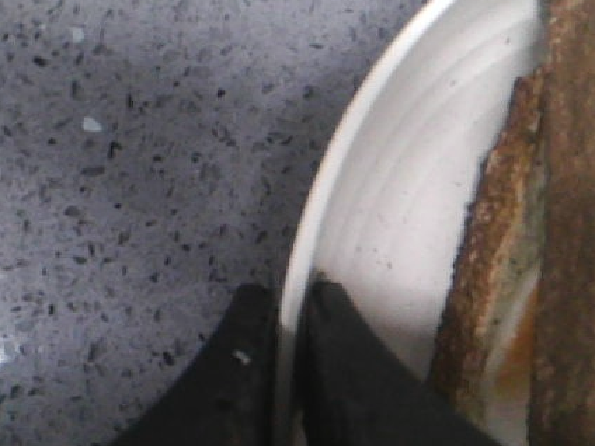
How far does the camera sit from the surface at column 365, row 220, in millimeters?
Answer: About 141 mm
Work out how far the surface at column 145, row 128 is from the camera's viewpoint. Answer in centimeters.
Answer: About 13.0 cm
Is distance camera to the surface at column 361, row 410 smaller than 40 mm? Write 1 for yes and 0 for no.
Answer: 0
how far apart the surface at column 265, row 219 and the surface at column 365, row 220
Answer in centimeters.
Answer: About 2.1 cm
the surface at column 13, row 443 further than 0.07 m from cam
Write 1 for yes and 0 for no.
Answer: 1
